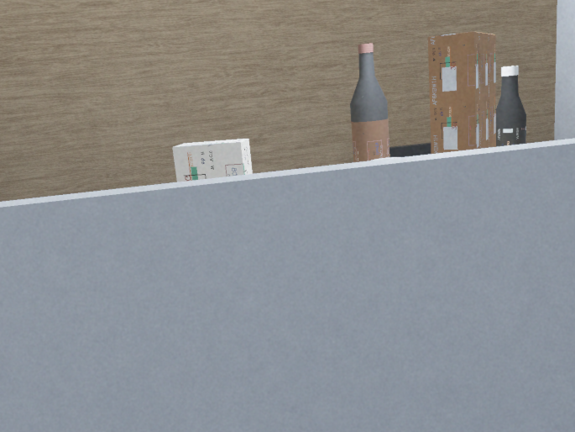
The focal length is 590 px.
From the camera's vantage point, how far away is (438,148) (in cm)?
83.4

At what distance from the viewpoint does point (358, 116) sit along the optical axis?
1197 mm

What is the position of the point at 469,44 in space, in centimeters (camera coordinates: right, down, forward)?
(24.0, -22.5, 78.4)

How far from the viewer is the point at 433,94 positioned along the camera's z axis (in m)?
0.820

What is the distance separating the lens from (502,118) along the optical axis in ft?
3.759

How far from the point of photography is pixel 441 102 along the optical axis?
818 mm

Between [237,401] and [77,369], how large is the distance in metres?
0.096

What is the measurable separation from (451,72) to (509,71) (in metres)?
0.395

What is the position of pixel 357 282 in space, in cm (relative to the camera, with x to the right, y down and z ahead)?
(4.1, 3.9, 34.6)

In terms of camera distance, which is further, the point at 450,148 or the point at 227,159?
the point at 450,148

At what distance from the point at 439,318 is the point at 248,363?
0.119 m

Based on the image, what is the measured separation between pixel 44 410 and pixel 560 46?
1.491 metres

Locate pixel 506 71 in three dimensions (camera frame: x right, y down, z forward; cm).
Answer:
(41.8, -27.6, 113.5)

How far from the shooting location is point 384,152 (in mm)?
1213

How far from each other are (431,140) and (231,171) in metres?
0.289

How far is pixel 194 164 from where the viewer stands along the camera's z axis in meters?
0.778

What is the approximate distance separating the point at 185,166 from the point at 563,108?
1.101m

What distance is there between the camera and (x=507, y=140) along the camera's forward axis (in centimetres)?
114.9

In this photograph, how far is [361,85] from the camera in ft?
3.921
